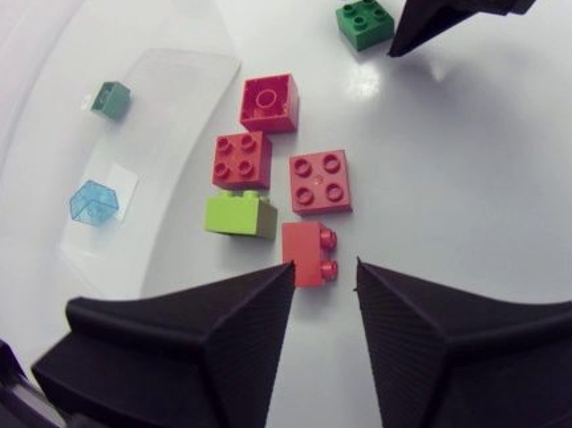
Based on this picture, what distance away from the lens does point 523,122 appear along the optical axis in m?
0.145

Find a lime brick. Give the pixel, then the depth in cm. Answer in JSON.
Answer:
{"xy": [242, 215], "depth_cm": 15.8}

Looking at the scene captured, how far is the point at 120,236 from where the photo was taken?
8.76 inches

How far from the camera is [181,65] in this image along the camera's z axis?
6.34 inches

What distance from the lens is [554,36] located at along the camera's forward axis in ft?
0.458

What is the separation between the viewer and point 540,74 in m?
0.143

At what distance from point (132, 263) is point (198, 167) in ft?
0.307

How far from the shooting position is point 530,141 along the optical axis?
5.61 inches

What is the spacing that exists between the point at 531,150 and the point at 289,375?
0.210 m

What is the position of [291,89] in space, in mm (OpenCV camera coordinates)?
(2, -77, 174)

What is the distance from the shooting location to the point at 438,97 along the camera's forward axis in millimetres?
165

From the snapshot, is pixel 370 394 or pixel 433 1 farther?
pixel 370 394

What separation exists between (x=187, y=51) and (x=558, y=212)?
9.99 inches

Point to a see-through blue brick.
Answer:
(94, 200)

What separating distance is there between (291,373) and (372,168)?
0.135 m

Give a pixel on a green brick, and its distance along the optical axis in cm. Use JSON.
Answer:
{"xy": [365, 23], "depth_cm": 16.7}

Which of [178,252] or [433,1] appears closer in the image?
[433,1]

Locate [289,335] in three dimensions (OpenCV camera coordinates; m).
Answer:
(0.001, 0.074, 0.171)

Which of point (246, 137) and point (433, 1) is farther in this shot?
point (246, 137)

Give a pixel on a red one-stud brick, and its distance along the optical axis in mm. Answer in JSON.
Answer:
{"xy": [267, 102], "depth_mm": 184}

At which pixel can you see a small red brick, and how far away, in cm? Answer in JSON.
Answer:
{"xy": [309, 255], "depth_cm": 14.4}

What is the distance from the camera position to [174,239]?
0.205 m
